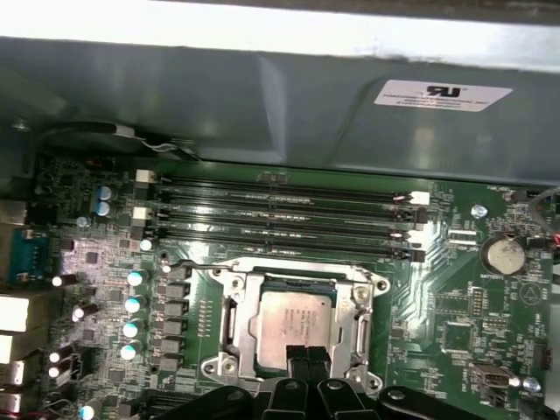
the cpu cover at pixel column 360, row 323 z distance from camera (cm) = 19.0
the spot at column 169, row 315 z distance from camera (cm) = 19.8
the spot at column 553, row 128 z distance from camera (cm) = 10.6
